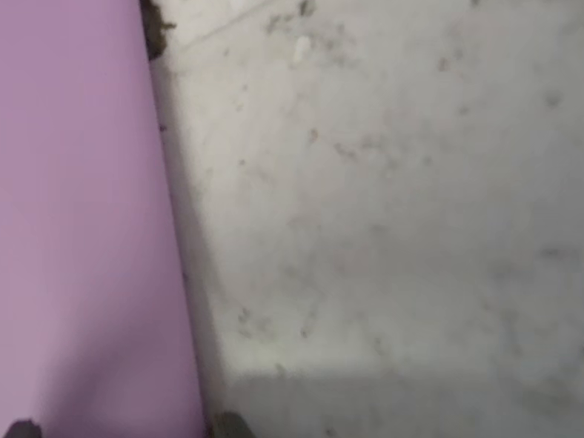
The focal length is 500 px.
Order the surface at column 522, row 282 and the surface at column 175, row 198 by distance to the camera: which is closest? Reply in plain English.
the surface at column 522, row 282
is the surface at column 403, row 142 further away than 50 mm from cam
yes
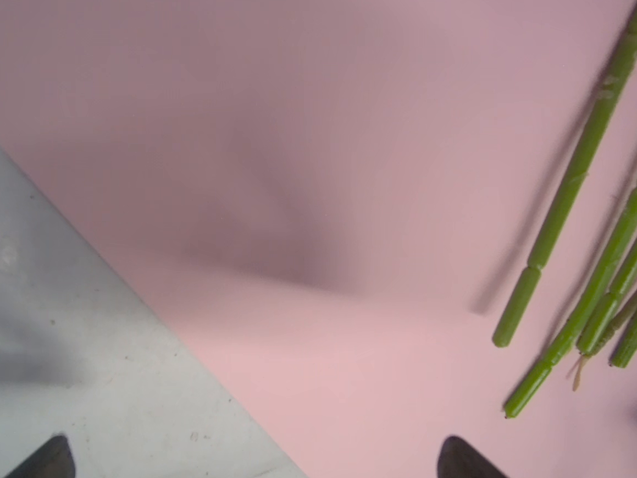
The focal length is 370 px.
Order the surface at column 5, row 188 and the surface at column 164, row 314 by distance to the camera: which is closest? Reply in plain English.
the surface at column 5, row 188
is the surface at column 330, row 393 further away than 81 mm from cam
yes
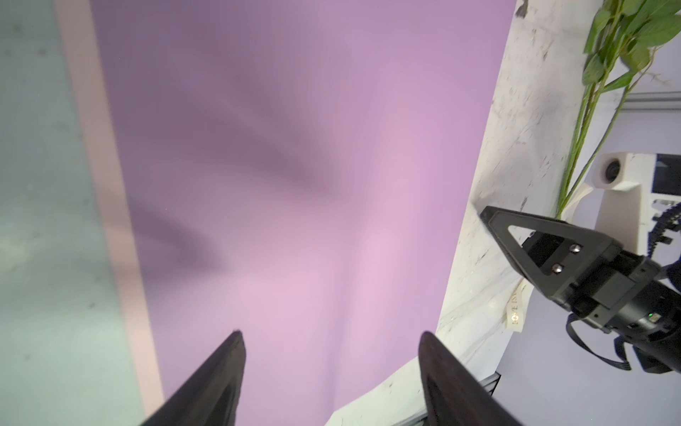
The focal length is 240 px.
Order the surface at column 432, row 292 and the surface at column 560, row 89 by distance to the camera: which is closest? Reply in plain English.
the surface at column 432, row 292
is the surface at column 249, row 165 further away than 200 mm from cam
no
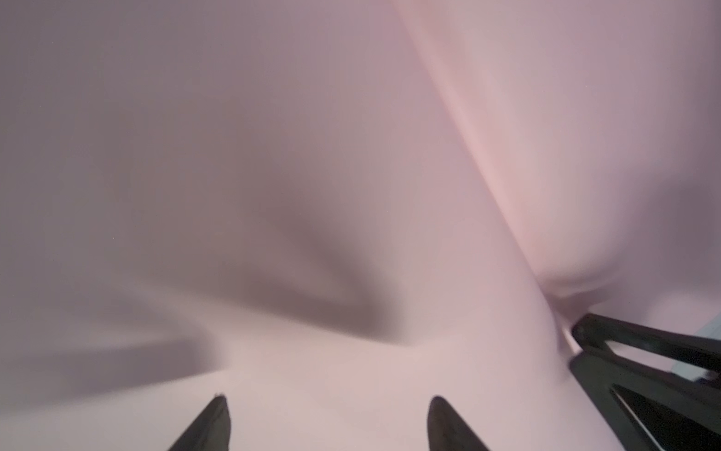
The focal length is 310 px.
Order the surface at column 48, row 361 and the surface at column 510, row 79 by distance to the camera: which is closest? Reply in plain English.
the surface at column 48, row 361
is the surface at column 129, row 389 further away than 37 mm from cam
yes
